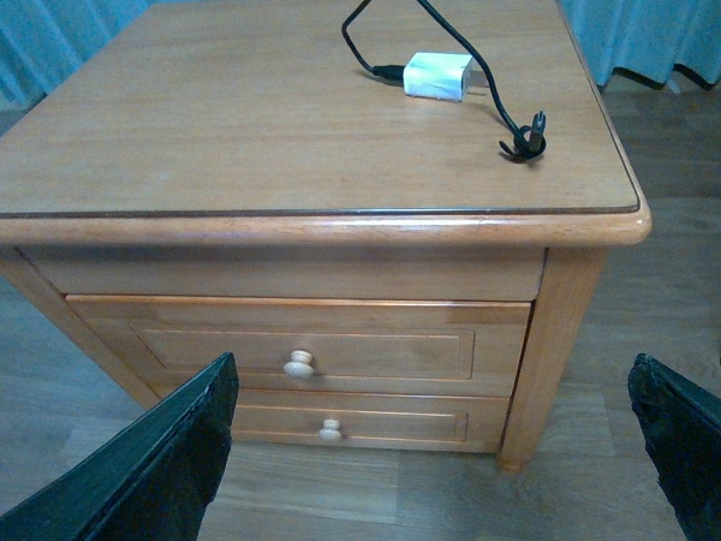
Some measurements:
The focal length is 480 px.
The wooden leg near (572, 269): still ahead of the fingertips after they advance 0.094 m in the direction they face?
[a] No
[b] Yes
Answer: b
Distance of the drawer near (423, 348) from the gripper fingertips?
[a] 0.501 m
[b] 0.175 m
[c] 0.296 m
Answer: c
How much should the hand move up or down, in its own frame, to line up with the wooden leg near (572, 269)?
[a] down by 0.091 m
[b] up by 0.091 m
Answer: a
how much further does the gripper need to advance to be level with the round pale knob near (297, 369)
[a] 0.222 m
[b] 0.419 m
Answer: a
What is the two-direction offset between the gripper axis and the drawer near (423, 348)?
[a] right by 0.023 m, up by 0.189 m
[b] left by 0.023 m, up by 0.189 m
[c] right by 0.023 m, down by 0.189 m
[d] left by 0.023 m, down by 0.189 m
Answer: c
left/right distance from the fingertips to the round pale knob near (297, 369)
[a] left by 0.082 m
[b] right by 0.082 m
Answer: a
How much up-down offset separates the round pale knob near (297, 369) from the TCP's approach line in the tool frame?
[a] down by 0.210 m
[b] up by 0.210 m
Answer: a
